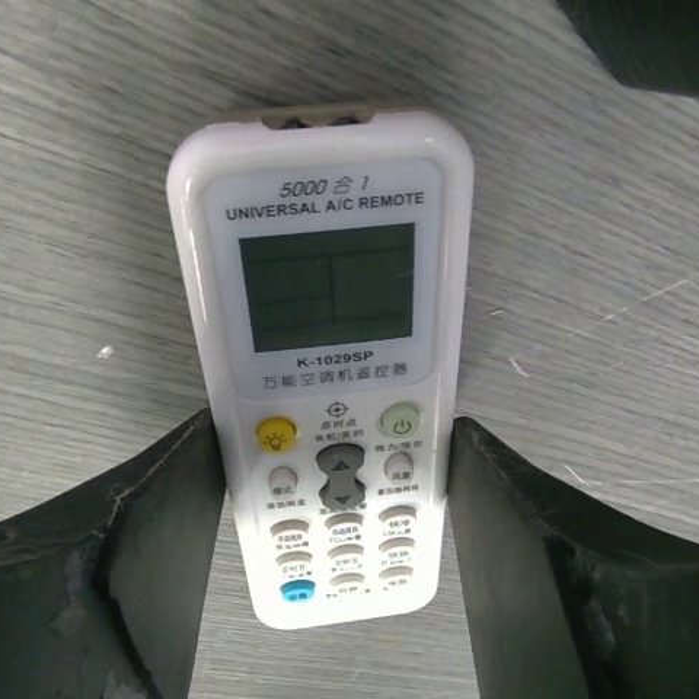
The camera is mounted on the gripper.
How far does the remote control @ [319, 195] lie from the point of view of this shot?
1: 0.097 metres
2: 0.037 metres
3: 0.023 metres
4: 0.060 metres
1
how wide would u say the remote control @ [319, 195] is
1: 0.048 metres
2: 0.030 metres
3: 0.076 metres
1
